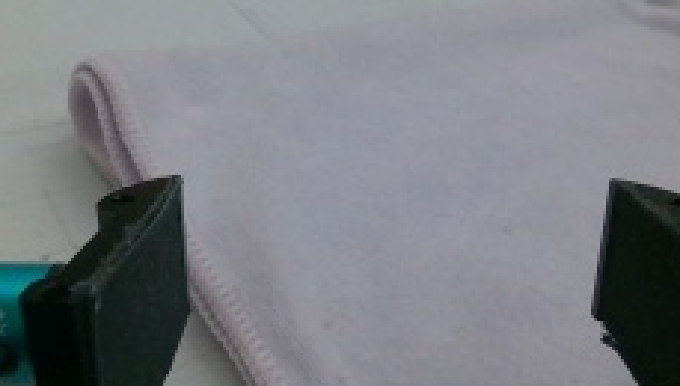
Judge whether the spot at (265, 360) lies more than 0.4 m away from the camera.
no
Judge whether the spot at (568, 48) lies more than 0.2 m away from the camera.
yes
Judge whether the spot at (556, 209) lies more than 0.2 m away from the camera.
yes
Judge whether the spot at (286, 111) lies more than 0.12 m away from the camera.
yes
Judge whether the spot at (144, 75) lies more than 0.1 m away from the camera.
yes
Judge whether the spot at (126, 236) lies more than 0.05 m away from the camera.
yes
